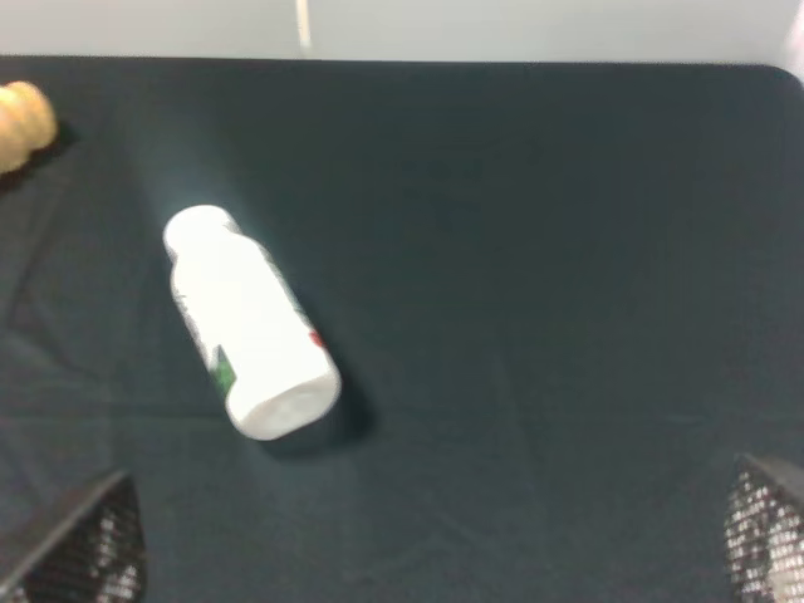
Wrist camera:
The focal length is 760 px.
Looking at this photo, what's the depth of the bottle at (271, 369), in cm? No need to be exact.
37 cm
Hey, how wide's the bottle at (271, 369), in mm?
56 mm
